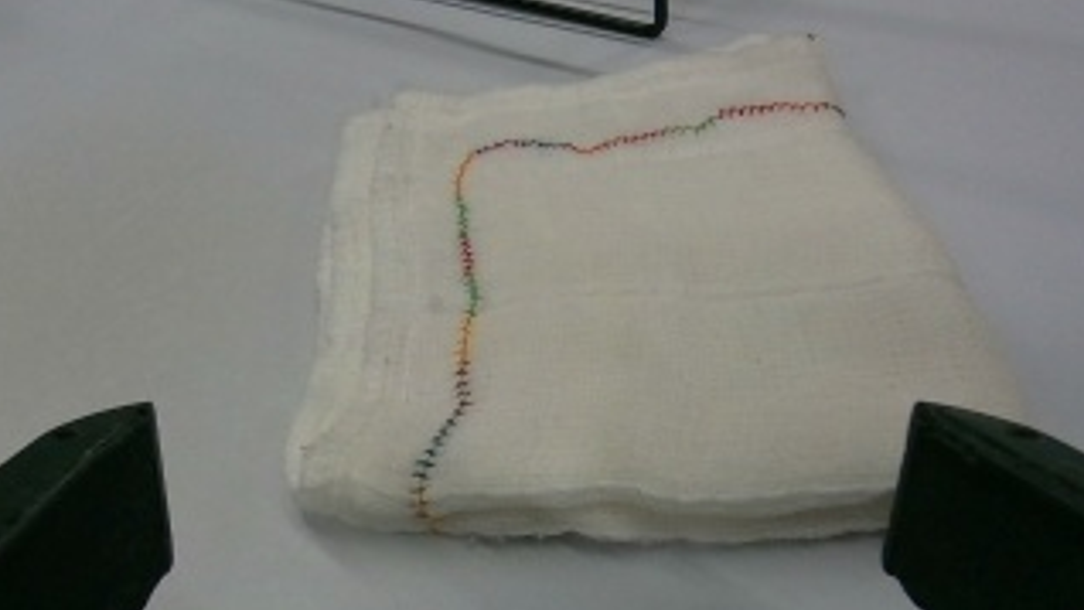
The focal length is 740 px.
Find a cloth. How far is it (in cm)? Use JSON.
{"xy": [649, 315], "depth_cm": 16.2}
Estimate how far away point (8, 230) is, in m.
0.26
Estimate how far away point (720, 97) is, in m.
0.20
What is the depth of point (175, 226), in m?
0.24
